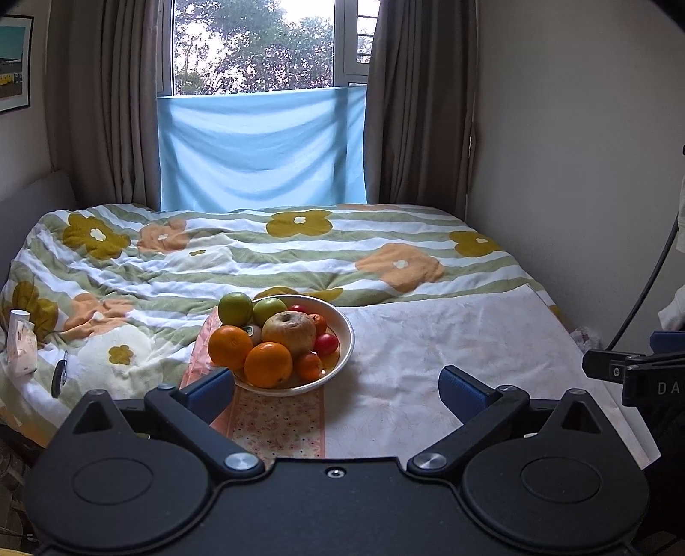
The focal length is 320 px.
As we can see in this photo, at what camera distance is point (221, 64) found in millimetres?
1230

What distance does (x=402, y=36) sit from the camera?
1.123 m

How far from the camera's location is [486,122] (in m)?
1.256

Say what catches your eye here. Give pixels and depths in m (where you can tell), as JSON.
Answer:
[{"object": "floral quilt", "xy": [257, 248], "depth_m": 1.109}, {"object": "small mandarin", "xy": [309, 365], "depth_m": 0.394}, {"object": "wall", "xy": [578, 171], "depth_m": 0.807}, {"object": "large yellowish apple", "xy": [289, 331], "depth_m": 0.400}, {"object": "small carton", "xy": [22, 341]}, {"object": "white bowl", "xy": [345, 337], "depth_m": 0.459}]

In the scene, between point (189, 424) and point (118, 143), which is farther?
point (118, 143)

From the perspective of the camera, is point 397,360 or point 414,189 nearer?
point 397,360

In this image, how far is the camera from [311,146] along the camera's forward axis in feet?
5.098

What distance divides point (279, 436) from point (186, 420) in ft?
0.978

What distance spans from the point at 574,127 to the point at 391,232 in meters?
0.850

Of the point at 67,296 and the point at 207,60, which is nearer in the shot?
the point at 67,296

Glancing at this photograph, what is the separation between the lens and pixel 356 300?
34.05 inches

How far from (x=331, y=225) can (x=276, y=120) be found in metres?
0.722

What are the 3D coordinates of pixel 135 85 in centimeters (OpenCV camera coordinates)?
(-94.8, -100.3, 103.2)

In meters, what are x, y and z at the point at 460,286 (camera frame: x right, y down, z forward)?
(0.390, -0.035, 0.945)

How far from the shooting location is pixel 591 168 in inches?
29.19

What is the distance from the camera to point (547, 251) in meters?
1.043

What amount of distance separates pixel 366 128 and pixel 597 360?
1550 millimetres

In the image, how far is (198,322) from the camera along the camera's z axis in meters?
0.800
